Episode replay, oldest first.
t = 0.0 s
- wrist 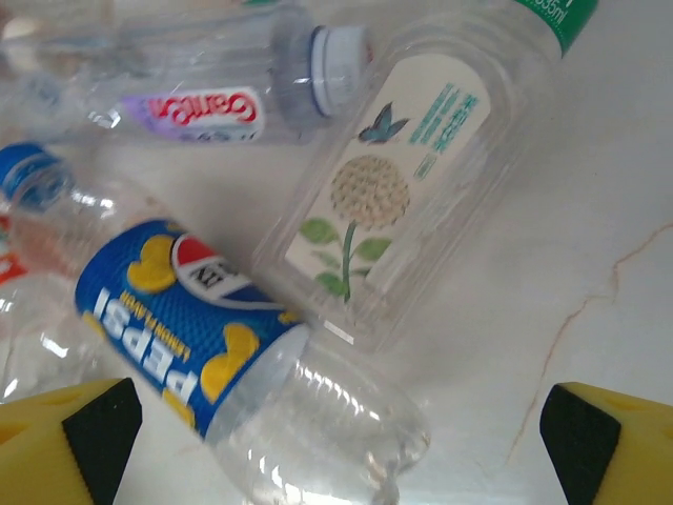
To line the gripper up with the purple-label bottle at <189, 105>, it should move 5.8 cm left and 5.2 cm up.
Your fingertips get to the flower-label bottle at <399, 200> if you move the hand 1.7 cm right, 3.2 cm up and 4.5 cm forward.
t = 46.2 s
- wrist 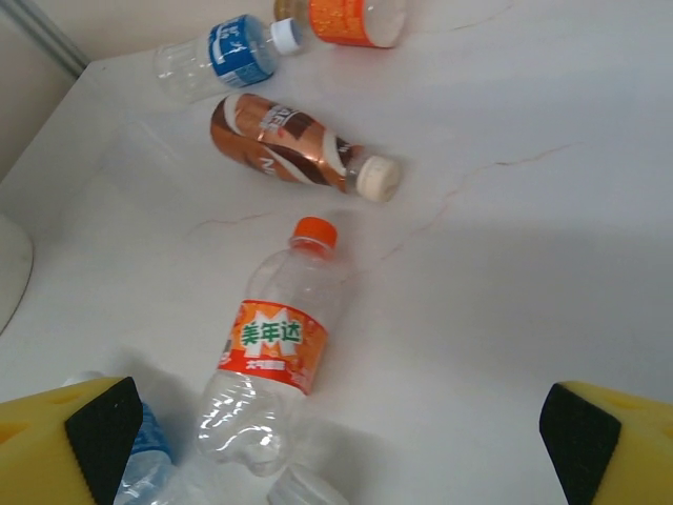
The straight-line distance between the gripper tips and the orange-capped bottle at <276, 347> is 13.4 cm.
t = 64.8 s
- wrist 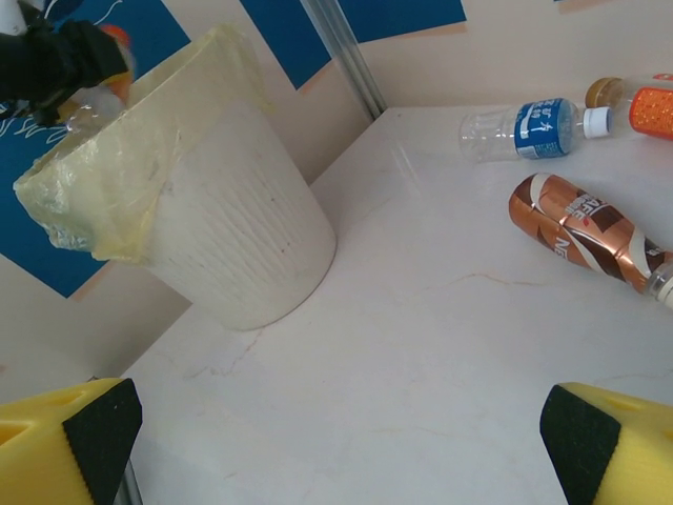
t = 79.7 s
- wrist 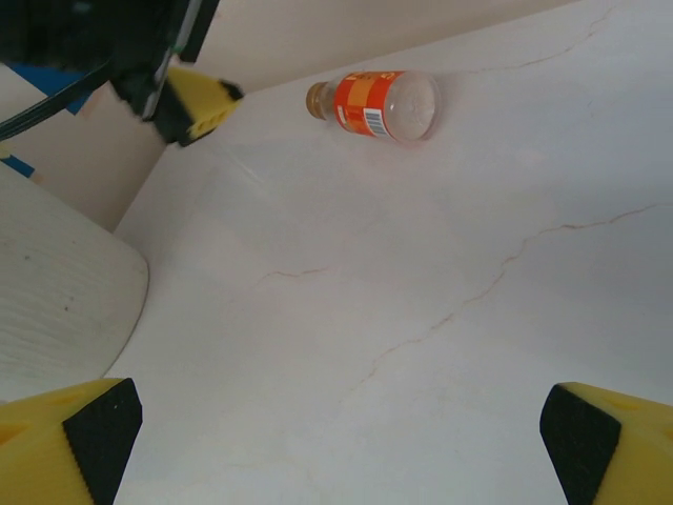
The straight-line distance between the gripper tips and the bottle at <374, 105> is 30.2 cm.
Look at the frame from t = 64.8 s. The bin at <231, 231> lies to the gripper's left.
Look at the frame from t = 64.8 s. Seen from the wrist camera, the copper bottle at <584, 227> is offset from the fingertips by 20.2 cm right.
